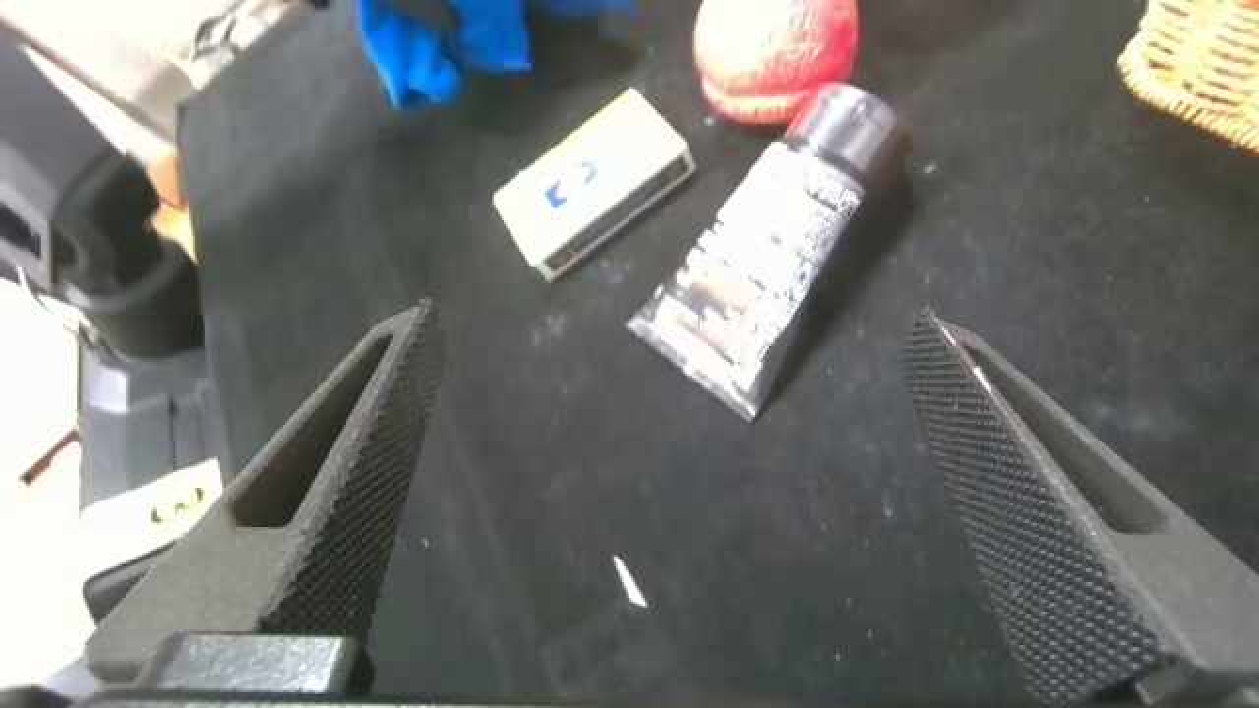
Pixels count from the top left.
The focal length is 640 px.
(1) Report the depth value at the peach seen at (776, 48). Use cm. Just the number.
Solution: 26.7
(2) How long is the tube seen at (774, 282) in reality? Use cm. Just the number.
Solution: 12.9
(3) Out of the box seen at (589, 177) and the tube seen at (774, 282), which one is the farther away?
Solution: box
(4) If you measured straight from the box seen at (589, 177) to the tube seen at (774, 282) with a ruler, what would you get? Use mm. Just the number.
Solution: 128
